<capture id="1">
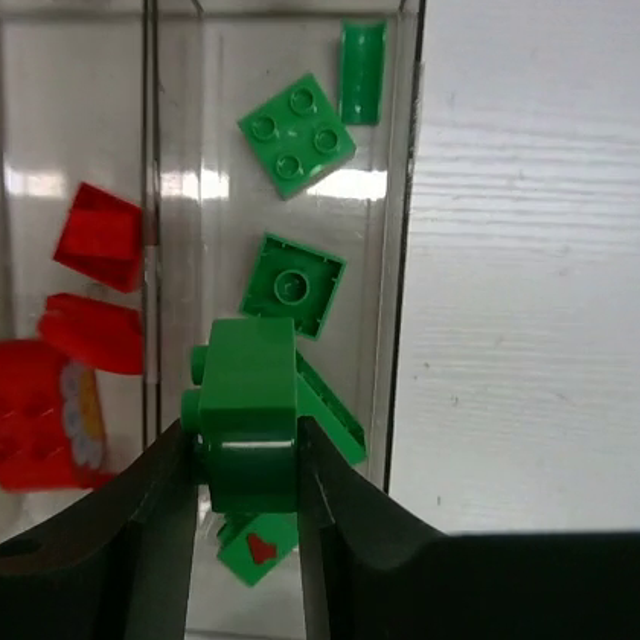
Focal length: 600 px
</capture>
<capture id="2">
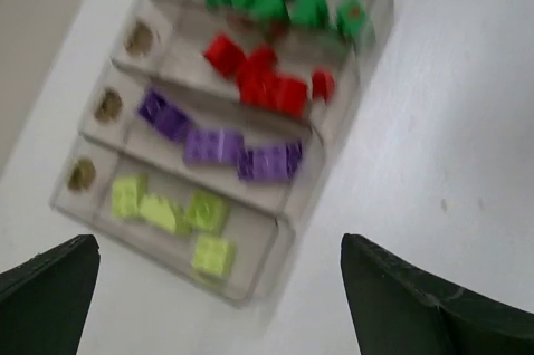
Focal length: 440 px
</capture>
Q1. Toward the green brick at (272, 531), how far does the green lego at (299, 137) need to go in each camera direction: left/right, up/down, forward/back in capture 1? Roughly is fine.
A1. Left by 0.01 m, down by 0.14 m and forward by 0.02 m

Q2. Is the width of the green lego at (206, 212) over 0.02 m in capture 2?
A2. Yes

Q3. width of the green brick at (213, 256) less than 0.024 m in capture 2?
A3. No

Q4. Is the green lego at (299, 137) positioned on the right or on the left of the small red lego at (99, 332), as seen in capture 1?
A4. Right

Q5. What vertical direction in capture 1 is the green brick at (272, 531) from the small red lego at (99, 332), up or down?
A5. Down

